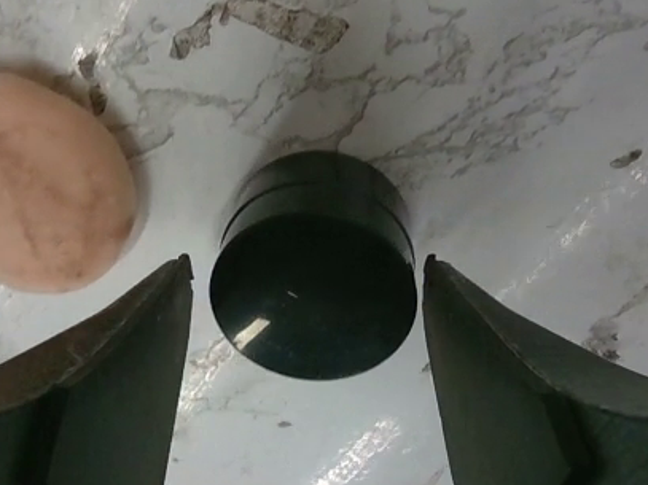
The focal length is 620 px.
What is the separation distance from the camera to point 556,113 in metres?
0.143

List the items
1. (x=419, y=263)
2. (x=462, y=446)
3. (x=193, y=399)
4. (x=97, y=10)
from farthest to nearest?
(x=193, y=399), (x=419, y=263), (x=97, y=10), (x=462, y=446)

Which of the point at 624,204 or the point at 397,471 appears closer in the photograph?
the point at 624,204

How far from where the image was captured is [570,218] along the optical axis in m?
0.157

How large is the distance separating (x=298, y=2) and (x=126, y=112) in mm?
50

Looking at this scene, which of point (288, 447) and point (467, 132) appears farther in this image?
point (288, 447)

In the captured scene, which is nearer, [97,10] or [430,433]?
[97,10]

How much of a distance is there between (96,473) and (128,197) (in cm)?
8.2

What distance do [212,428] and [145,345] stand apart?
10.5 centimetres

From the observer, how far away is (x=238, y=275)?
132mm

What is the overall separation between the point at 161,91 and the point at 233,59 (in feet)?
0.064

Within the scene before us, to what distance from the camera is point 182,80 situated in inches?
5.67

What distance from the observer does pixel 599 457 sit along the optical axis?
0.060 metres

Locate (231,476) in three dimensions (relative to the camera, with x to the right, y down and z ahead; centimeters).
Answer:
(-3.1, 7.9, 21.7)

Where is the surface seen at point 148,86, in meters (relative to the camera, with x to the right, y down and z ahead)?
(-0.042, -0.037, 0.145)

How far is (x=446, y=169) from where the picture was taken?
152 millimetres

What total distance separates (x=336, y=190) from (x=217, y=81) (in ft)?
0.129

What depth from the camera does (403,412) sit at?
0.644 feet

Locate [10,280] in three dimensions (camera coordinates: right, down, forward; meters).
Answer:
(-0.083, 0.010, 0.164)

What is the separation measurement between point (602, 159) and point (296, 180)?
74mm

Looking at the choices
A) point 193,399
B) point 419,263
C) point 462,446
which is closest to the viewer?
point 462,446

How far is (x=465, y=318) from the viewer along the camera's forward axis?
11.0cm

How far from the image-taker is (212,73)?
0.143m
